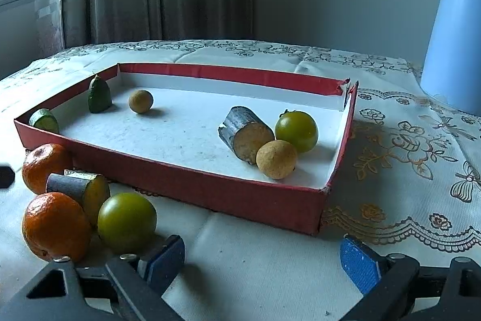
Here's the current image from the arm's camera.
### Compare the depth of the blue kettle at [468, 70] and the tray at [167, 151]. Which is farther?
The blue kettle.

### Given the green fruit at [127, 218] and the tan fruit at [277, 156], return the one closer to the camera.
The green fruit.

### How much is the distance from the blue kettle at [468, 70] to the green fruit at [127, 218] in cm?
44.8 centimetres.

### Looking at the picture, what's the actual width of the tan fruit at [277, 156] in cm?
2.8 centimetres.

